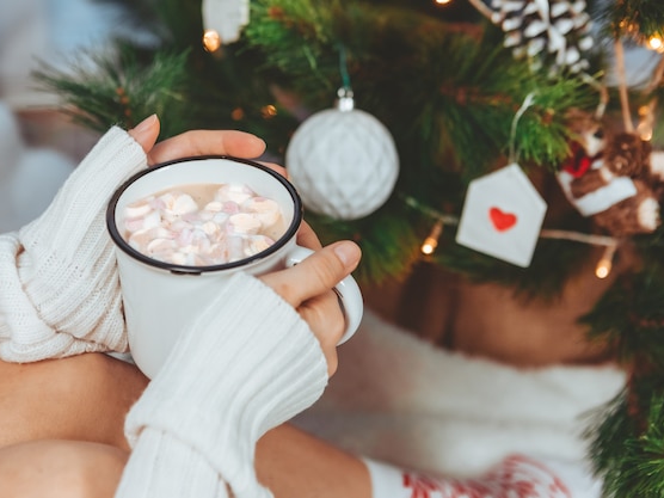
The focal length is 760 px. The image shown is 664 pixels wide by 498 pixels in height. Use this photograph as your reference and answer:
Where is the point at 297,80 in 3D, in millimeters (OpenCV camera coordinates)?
(-40, -197, 885)

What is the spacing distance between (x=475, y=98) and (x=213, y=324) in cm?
44

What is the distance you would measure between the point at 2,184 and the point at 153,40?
0.37 metres

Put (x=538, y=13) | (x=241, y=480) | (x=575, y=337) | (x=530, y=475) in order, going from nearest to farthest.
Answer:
(x=241, y=480) → (x=538, y=13) → (x=530, y=475) → (x=575, y=337)

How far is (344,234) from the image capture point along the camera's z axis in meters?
0.90

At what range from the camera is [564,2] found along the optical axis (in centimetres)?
74

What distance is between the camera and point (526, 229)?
0.82 metres

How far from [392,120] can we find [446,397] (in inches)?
15.1

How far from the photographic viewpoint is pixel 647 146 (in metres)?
0.76

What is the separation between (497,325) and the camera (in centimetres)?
111

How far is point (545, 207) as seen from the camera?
0.80 m

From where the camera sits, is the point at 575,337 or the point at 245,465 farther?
the point at 575,337

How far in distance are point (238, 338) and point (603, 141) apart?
47 cm

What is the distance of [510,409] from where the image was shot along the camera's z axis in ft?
3.33

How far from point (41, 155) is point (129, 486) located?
108 cm

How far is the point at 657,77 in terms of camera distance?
2.48 feet

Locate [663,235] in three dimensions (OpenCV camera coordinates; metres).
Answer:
(0.36, -0.01, 0.84)

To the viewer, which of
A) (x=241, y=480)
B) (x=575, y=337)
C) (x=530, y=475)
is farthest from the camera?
(x=575, y=337)

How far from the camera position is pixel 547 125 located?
29.3 inches

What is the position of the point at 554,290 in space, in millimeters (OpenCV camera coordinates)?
(282, 53, 963)

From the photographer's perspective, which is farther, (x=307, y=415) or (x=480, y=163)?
(x=307, y=415)

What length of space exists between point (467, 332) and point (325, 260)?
2.14ft

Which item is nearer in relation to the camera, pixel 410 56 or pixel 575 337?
pixel 410 56
